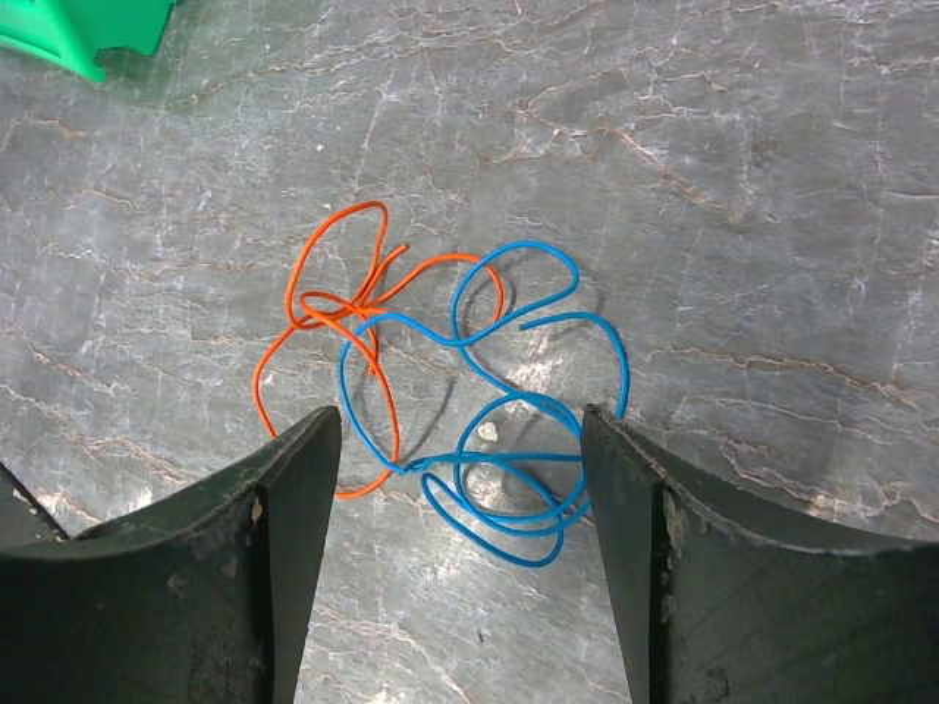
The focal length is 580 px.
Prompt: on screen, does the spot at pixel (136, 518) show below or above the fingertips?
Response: below

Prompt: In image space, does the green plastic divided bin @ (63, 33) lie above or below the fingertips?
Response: above

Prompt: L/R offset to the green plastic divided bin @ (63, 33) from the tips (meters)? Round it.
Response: left: 0.17 meters

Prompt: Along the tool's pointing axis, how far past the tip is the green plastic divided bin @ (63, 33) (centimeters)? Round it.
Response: roughly 19 centimeters

